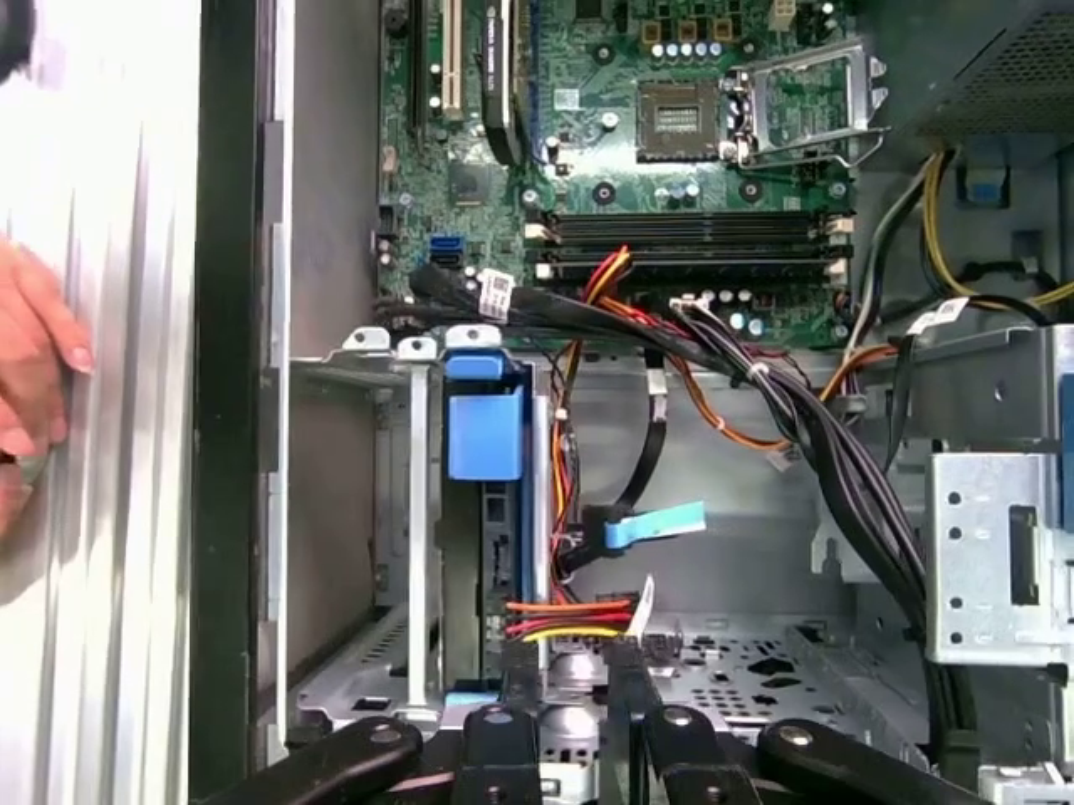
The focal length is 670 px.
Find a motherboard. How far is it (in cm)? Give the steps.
Position in the image: (557, 133)
Edge pixels: (379, 164), (851, 175)
Span in pixels = sqrt((851 - 379)^2 + (175 - 164)^2) = 472 px
True span: about 24.3 cm
Distance = focal length * true span / span in pixels = 670 * 24.3 / 472 = 34.5 cm
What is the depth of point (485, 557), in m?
0.210
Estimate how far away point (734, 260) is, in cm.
30.8
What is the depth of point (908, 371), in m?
0.260
